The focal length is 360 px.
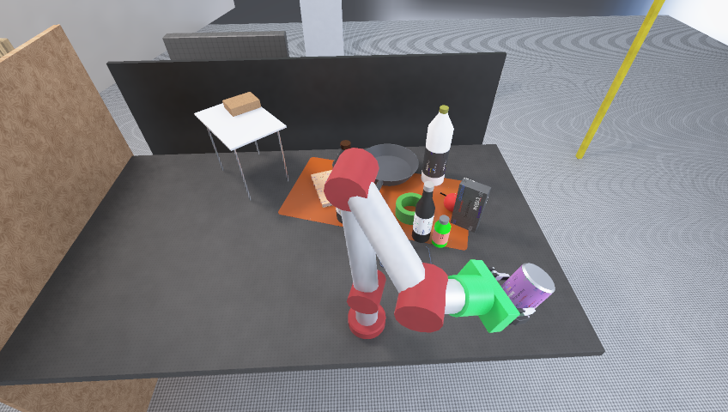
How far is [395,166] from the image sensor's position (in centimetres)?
147.2

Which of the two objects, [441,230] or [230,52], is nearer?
[441,230]

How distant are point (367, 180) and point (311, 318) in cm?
55.3

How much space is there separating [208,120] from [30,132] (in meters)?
0.48

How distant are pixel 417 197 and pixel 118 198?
1110 millimetres

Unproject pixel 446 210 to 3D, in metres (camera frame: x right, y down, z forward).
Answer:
(0.298, 0.017, 1.296)

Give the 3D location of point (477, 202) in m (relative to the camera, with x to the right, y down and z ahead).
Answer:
(0.357, -0.012, 1.132)

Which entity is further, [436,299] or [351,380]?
[351,380]

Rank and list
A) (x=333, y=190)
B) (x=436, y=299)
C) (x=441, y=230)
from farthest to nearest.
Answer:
(x=441, y=230) > (x=333, y=190) > (x=436, y=299)

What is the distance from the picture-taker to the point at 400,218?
125.0 cm

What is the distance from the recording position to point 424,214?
1.09m

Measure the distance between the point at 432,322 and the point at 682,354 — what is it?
6.314 ft

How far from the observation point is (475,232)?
1.22 meters

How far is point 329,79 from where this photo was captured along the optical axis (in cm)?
151.3

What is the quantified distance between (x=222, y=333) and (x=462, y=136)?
134.2cm

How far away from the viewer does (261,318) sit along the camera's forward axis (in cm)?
100.4

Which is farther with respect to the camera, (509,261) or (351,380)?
(351,380)

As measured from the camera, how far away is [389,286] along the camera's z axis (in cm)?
107.5

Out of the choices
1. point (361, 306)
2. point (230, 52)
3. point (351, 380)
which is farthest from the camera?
point (230, 52)

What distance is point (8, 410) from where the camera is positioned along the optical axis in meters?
1.58

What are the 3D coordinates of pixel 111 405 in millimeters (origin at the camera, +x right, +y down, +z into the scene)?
(-948, 749, 1352)

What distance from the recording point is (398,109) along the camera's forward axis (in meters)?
1.63

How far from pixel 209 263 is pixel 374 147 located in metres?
0.77
